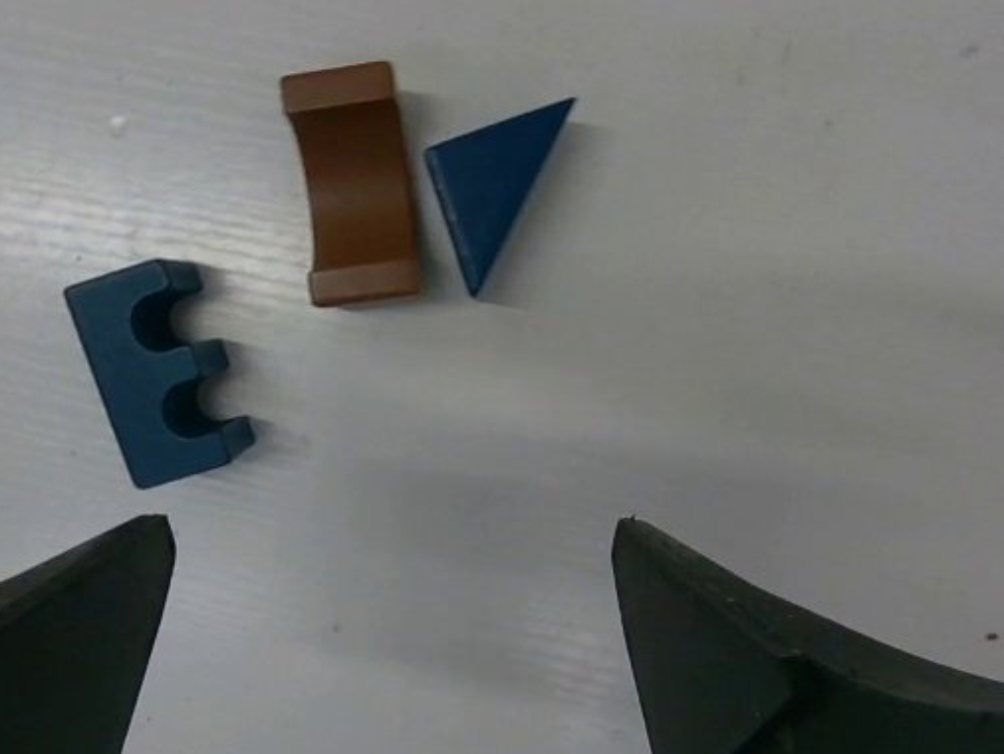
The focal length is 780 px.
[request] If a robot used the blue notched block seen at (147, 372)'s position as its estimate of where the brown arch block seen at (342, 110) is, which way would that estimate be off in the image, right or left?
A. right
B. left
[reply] B
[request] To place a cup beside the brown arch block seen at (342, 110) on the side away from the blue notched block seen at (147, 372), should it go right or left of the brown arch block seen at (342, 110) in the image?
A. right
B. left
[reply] A
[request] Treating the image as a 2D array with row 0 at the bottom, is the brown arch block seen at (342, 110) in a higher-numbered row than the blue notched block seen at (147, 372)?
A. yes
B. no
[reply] A
